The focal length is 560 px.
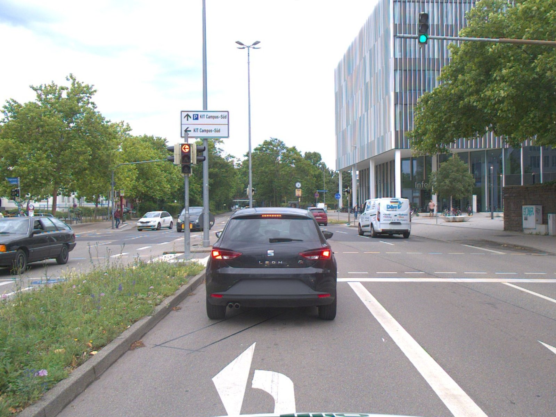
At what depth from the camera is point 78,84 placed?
5269cm

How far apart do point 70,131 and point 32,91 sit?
431 centimetres

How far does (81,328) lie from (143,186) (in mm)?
70202

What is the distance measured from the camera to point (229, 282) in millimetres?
6838

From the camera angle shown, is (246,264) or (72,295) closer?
(246,264)

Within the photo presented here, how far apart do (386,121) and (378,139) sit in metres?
4.82

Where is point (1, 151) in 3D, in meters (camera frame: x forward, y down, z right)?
(44.00, -4.19, -21.36)

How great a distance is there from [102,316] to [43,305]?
4.32 feet

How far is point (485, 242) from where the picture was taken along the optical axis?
24.2 metres

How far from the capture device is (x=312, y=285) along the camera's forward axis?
6852 mm

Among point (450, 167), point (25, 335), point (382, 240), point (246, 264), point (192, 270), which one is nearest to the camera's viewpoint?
point (25, 335)

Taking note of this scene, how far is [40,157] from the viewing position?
4537cm

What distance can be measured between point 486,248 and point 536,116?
4915mm

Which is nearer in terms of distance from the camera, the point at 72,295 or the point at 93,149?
the point at 72,295

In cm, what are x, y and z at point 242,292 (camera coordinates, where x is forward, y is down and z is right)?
(684, 97, -43)

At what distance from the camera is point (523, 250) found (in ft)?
65.5

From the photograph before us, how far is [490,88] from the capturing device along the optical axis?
20.7 m

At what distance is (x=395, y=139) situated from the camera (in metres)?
70.1

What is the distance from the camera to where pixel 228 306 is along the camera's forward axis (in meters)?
7.17

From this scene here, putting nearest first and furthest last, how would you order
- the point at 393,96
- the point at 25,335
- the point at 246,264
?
the point at 25,335 → the point at 246,264 → the point at 393,96

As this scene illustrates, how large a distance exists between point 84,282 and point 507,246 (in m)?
17.2

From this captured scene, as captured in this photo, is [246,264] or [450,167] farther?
[450,167]

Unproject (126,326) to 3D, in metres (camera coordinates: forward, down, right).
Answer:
(6.34, 1.26, -1.70)
